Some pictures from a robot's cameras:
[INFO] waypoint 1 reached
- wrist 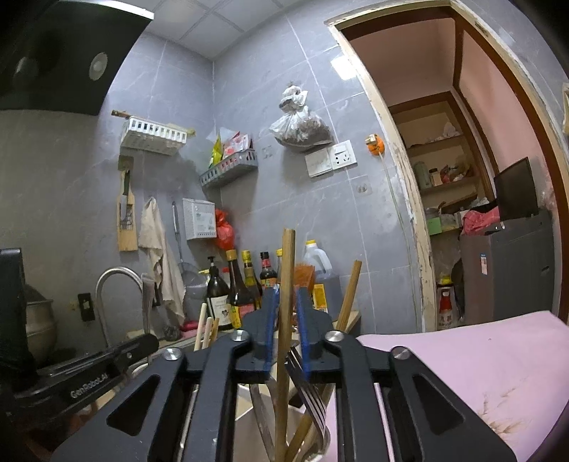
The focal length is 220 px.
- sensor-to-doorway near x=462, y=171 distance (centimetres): 133.5
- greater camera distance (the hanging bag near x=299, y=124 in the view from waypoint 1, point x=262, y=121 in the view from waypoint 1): point x=262, y=121 in the view from waypoint 1
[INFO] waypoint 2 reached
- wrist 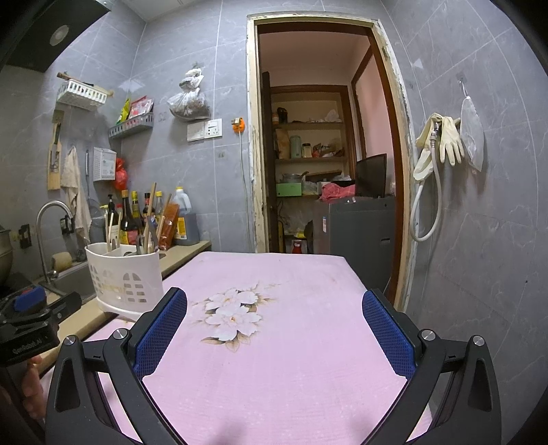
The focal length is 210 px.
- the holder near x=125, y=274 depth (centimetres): 27.9
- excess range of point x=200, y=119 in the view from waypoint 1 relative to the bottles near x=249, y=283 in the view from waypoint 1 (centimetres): 21.4
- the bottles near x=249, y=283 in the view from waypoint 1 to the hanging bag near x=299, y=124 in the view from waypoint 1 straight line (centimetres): 55.4
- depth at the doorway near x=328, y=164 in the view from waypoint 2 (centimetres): 206.0
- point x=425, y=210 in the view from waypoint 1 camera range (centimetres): 150.8
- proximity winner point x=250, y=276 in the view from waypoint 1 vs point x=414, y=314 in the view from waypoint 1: point x=414, y=314 in the view from waypoint 1
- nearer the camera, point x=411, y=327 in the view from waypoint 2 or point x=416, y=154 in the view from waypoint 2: point x=411, y=327 in the view from waypoint 2
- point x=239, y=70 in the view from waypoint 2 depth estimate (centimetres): 78.3
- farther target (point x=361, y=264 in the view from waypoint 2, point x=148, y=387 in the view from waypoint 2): point x=361, y=264 in the view from waypoint 2
